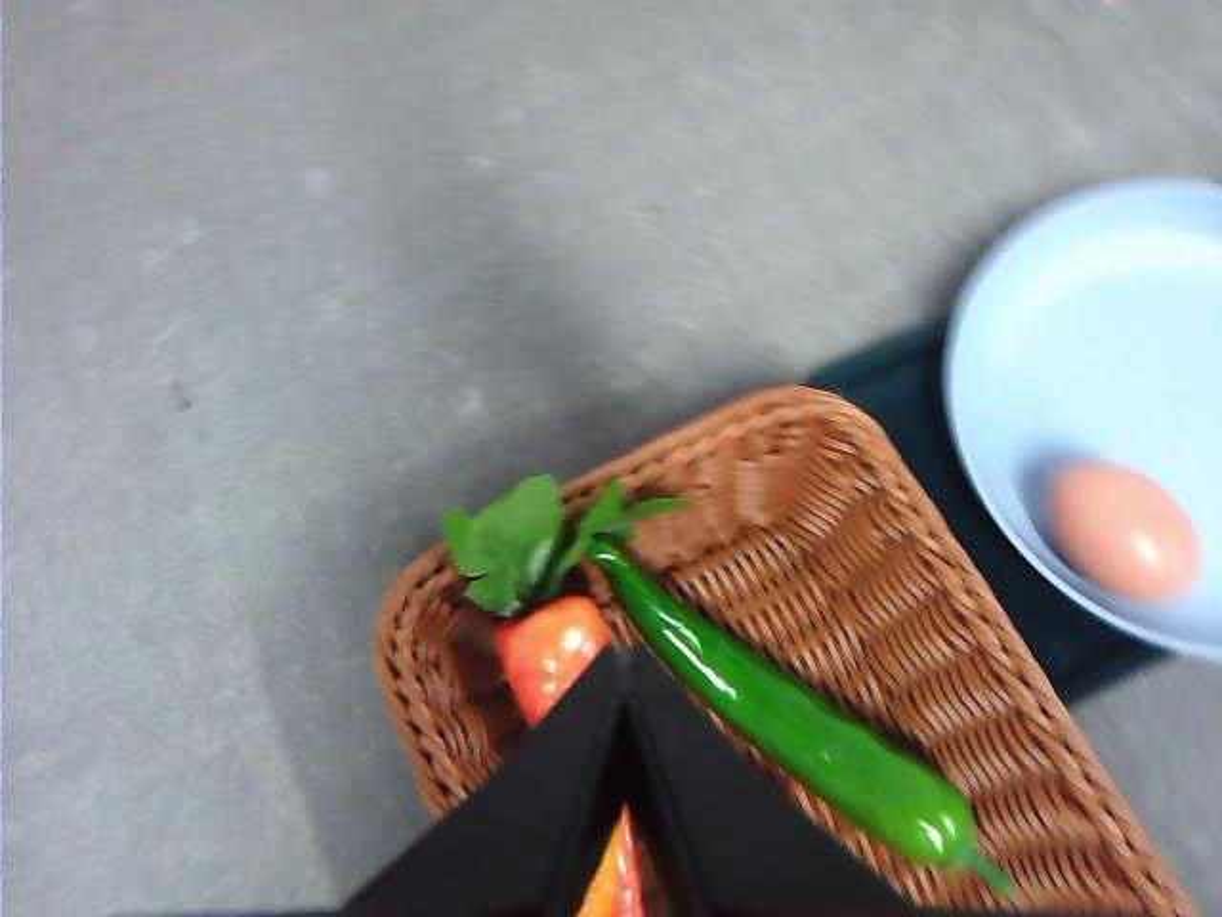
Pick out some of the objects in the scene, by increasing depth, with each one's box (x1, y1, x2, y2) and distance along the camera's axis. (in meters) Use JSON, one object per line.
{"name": "orange carrot", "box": [495, 596, 643, 917], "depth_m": 0.286}
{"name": "green chili pepper", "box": [586, 537, 1012, 896], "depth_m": 0.294}
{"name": "pink egg", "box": [1046, 460, 1201, 602], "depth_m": 0.328}
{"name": "brown wicker basket", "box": [376, 388, 1195, 917], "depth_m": 0.352}
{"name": "dark green tray", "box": [810, 321, 1161, 701], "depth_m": 0.387}
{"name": "light blue plate", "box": [945, 180, 1222, 661], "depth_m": 0.391}

